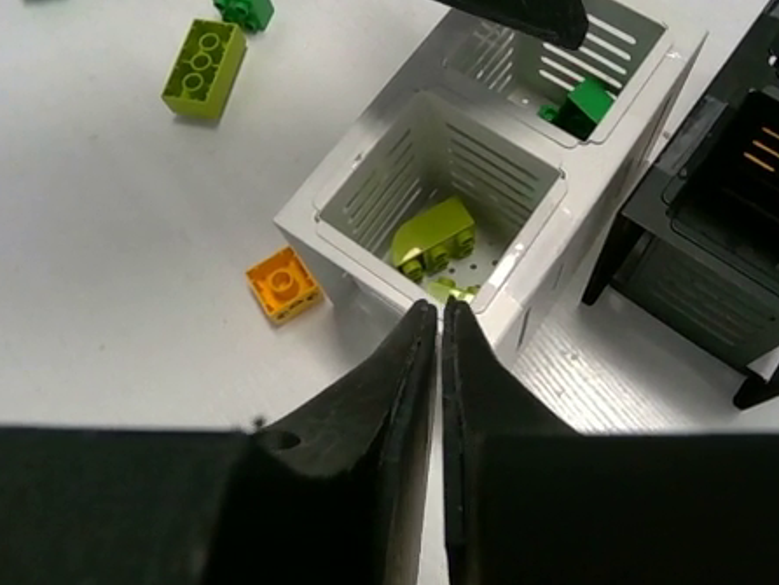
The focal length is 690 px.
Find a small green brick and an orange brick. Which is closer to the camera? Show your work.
Small green brick: at (243, 2), depth: about 45.5 cm
Orange brick: at (285, 290), depth: about 38.5 cm
Comparison: 38.5 < 45.5
Answer: orange brick
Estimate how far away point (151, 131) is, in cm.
45.2
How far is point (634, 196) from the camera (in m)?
0.285
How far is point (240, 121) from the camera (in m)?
0.454
